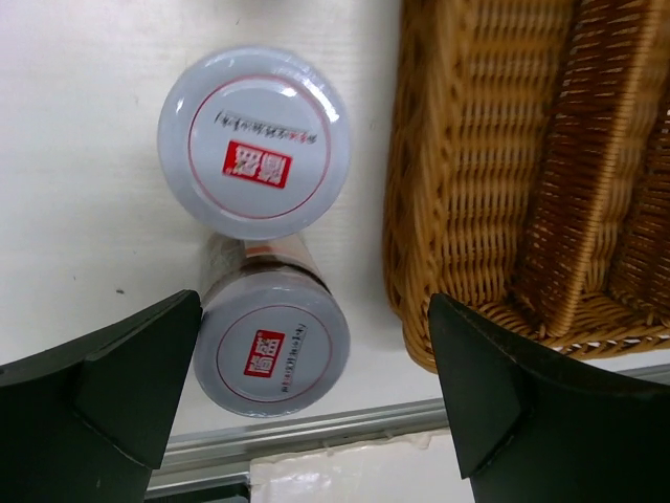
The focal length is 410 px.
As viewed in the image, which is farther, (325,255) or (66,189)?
(325,255)

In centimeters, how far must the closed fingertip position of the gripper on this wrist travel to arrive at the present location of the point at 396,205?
10.2

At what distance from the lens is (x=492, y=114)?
0.779 ft

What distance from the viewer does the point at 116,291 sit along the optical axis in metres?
0.228

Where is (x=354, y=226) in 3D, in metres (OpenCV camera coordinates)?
(0.016, -0.017, 0.249)

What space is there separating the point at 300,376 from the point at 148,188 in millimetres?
127

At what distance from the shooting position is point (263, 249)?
165mm

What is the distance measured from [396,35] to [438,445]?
0.303m

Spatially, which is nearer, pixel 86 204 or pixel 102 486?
pixel 102 486

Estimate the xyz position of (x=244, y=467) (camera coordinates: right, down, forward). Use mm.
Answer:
(-60, 154, 297)

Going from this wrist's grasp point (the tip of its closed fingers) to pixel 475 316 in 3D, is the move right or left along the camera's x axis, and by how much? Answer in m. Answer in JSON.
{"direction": "right", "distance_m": 0.047}

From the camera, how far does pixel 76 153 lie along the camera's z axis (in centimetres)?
19.9

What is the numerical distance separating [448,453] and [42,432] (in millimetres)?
338

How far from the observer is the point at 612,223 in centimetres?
28.8

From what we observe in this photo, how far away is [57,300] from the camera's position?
222 millimetres

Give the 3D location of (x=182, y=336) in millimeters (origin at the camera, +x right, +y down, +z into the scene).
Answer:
(-47, 26, 133)

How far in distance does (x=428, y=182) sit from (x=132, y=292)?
6.73 inches

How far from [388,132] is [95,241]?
0.170 meters

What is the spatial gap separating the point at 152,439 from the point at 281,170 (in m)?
0.087

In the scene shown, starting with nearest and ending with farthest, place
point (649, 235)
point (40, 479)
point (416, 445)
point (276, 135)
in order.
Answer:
point (40, 479) < point (276, 135) < point (649, 235) < point (416, 445)

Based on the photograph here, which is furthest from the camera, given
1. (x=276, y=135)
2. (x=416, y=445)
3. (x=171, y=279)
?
(x=416, y=445)

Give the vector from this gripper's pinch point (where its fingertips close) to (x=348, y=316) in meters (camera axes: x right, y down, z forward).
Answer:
(0.019, 0.024, 0.122)

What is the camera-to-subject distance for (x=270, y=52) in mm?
120

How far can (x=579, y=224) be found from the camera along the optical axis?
0.224 metres

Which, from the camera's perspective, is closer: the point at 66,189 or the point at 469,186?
the point at 66,189

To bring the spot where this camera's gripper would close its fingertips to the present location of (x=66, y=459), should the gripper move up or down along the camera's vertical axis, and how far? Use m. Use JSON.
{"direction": "down", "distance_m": 0.022}

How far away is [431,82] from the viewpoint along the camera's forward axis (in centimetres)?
17.3
